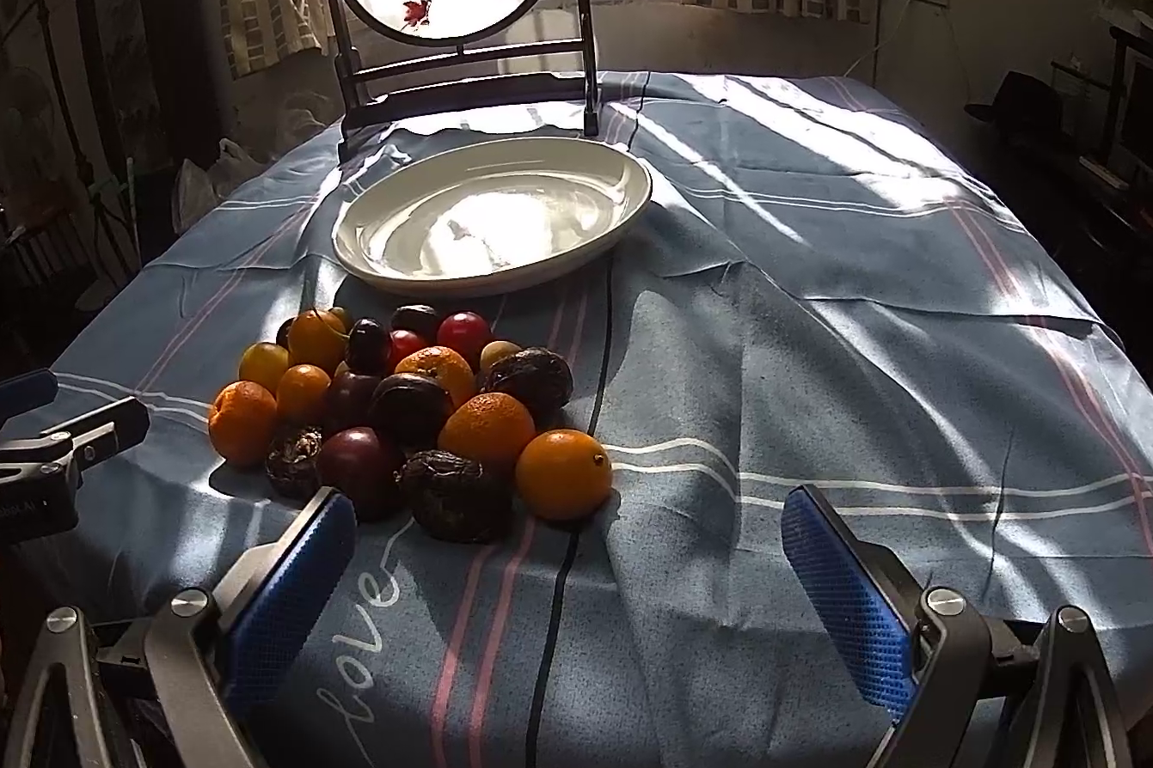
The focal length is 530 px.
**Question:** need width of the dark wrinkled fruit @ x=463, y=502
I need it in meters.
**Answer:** about 0.043 meters

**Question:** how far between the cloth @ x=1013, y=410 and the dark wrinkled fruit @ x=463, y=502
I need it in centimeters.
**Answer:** about 28.7 centimeters

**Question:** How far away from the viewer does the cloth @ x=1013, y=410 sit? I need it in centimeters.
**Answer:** about 21.5 centimeters

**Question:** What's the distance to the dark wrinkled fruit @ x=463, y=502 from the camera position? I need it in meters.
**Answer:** about 0.193 meters

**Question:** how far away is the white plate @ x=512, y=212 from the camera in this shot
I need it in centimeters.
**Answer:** about 43.3 centimeters

